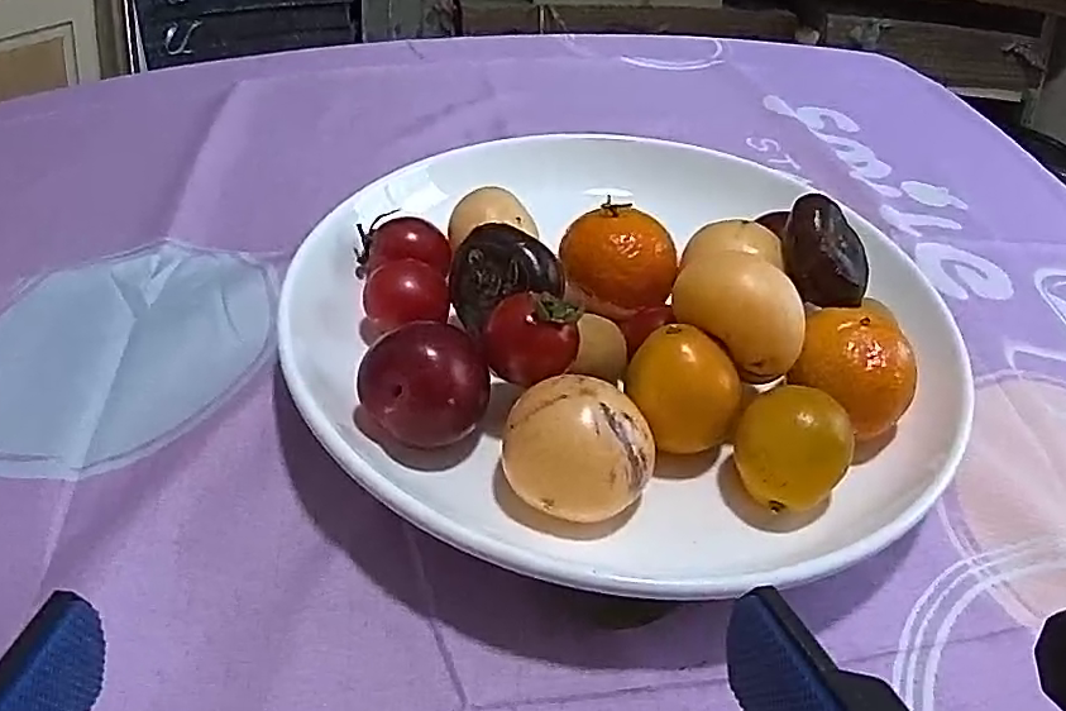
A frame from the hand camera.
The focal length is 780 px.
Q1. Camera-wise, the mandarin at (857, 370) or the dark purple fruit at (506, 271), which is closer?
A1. the mandarin

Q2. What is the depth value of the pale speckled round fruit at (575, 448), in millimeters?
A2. 214 mm

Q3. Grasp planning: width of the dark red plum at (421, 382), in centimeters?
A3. 4.1 cm

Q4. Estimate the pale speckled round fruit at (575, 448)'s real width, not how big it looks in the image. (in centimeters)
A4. 4.6 cm

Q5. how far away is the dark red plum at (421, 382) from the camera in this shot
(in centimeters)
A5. 23.6 cm

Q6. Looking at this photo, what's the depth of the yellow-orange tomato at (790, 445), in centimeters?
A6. 21.0 cm

